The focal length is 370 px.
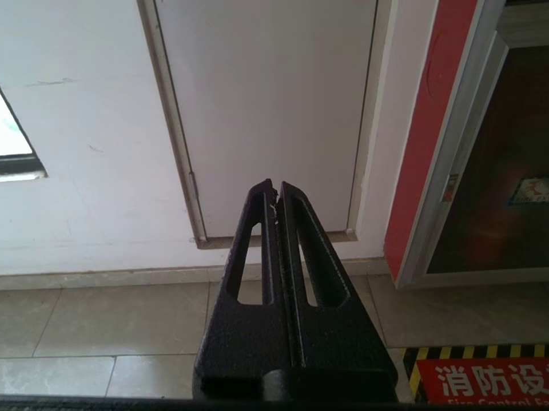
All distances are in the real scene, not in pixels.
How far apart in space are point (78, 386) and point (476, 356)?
125.6 cm

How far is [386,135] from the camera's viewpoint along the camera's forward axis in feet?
3.445

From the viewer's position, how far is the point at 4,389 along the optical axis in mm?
1111

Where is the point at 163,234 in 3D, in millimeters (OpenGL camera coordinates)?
(-386, -100, -1254)

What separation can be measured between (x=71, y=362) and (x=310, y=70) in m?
1.185

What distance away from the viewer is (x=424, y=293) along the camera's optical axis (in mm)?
1341

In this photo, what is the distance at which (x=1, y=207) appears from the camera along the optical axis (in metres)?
1.142

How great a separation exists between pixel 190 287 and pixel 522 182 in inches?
42.71

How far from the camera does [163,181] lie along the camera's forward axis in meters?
1.112

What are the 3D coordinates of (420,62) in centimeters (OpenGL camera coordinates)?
(34.8, 34.4, -92.1)

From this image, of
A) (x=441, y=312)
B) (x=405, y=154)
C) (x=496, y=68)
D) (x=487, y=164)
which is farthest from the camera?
(x=441, y=312)

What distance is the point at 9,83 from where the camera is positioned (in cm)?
88.6

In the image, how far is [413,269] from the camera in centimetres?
114.2

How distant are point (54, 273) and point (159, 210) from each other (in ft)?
1.843

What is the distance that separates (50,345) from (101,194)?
58.4cm

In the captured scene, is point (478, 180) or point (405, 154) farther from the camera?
point (405, 154)

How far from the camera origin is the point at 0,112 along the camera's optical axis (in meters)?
1.008

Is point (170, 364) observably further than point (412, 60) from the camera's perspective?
Yes

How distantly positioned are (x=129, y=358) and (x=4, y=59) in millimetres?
950

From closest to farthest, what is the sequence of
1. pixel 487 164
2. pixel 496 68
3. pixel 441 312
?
1. pixel 496 68
2. pixel 487 164
3. pixel 441 312

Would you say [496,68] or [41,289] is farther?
[41,289]

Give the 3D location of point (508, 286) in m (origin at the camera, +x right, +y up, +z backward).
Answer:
(0.813, -0.283, -1.351)

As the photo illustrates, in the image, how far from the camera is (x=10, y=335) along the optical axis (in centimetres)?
124.6
